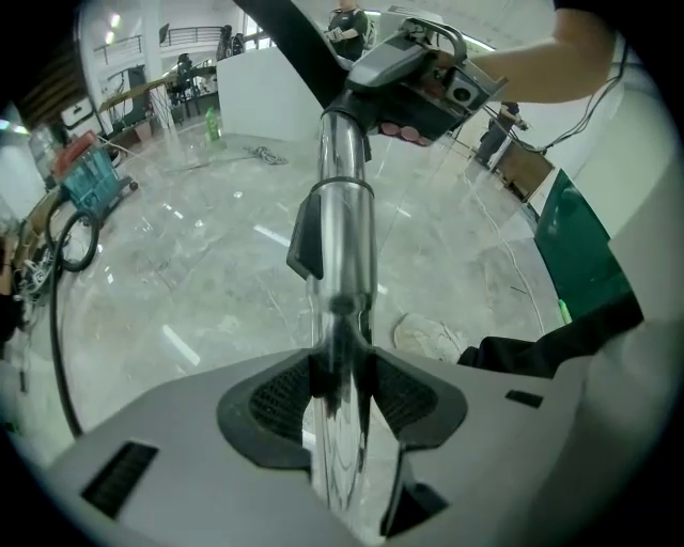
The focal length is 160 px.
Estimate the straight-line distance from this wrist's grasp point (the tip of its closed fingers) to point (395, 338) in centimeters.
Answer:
24.7

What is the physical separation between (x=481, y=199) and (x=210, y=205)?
153.3 centimetres

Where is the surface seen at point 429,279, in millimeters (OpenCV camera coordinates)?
(250, 29, 420)

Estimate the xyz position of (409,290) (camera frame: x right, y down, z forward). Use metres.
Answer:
(0.179, 0.054, 0.393)

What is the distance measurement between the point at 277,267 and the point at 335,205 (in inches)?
12.38

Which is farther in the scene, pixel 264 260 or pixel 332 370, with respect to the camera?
pixel 264 260

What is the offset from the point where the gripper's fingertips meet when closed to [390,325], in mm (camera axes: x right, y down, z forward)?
(104, 71, 228)

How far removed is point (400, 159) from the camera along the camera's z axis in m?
0.892

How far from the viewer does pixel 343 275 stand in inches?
3.35

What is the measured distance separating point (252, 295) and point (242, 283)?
0.041 meters

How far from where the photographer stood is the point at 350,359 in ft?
0.260

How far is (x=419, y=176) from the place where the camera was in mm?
801

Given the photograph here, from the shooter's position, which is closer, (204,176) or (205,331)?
(205,331)

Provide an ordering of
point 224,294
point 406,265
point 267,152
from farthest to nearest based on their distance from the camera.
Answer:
point 267,152 → point 406,265 → point 224,294

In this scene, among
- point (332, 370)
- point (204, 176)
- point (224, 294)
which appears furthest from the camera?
point (204, 176)

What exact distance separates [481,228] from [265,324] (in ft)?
3.207

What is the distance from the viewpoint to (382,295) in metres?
0.373

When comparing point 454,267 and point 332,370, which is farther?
point 454,267

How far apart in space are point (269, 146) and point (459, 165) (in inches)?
68.20

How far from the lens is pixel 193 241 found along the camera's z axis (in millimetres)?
361

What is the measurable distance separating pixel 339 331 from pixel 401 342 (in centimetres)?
27.8

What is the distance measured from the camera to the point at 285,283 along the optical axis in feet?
1.154

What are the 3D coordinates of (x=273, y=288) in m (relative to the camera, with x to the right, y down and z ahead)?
(-0.148, 0.044, 0.340)

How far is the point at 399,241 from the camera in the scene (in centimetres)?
47.7

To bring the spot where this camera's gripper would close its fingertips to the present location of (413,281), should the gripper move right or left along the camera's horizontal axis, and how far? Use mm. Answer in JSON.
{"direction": "right", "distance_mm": 186}

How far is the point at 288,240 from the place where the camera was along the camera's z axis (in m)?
0.413

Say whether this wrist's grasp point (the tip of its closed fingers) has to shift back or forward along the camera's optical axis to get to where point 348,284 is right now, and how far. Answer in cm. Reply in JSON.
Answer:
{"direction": "back", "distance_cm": 2.6}
